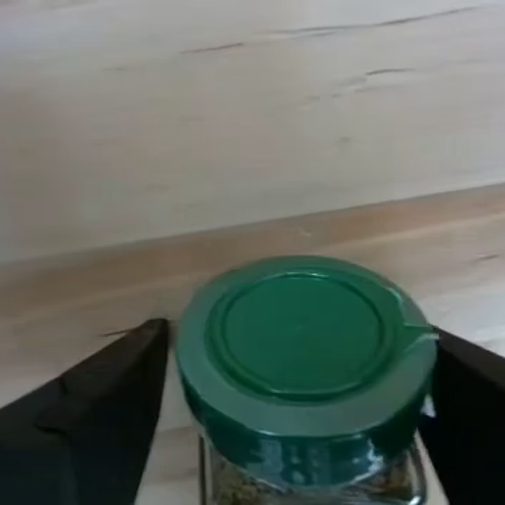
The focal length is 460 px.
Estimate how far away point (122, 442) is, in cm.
7.8
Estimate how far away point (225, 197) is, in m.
0.090
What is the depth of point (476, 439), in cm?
7.5
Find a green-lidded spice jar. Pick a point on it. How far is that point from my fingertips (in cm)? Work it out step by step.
Where the fingertips would meet: at (283, 336), depth: about 11.0 cm
Green-lidded spice jar: at (307, 338), depth: about 7.8 cm
Forward = object depth - fingertip depth = 7.8 - 11.0 = -3.2 cm
Right of the fingertips: about 0.1 cm
Down from the fingertips: about -0.5 cm
Straight-line distance = sqrt(forward^2 + right^2 + down^2) = sqrt((-3.2)^2 + 0.1^2 + (-0.5)^2) = 3.2 cm
